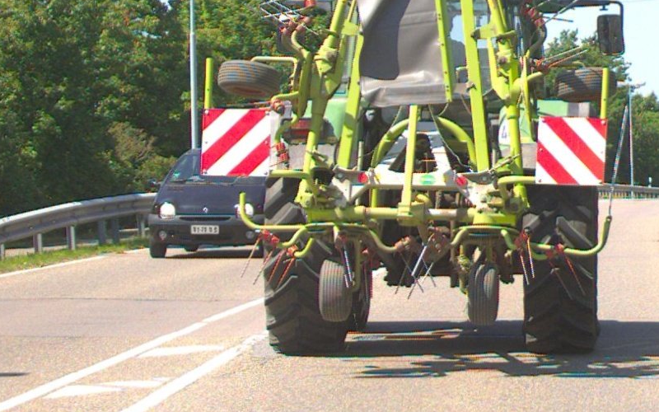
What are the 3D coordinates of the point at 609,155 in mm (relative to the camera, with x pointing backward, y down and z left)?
(-16779, -298, -1670)

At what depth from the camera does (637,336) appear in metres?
21.0

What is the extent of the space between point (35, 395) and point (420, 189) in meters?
2.74

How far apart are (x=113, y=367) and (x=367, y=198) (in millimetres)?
2125

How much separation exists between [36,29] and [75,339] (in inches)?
1447

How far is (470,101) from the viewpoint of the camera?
63.2 ft

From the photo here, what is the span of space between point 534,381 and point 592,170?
1.37 metres

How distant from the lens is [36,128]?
55983mm

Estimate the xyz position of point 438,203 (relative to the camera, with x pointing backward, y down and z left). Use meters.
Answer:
(-17.59, -0.01, -0.68)

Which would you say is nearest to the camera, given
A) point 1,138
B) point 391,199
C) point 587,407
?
point 587,407

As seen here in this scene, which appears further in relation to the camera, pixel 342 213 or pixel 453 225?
pixel 453 225

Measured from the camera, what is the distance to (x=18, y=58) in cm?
5694

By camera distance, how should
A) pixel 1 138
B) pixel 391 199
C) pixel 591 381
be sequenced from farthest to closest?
pixel 1 138 → pixel 391 199 → pixel 591 381

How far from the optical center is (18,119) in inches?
2184

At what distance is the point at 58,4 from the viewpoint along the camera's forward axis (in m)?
61.0

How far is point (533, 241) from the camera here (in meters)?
17.4

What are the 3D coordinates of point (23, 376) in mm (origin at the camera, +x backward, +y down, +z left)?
(-17887, 1065, 1914)

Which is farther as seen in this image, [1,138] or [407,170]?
[1,138]

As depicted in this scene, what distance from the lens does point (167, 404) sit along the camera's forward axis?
15.9m

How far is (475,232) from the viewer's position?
17.4 m

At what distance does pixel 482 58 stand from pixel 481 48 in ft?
0.21

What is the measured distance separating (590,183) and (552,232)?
1.50ft

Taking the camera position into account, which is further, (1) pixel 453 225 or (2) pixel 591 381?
(1) pixel 453 225
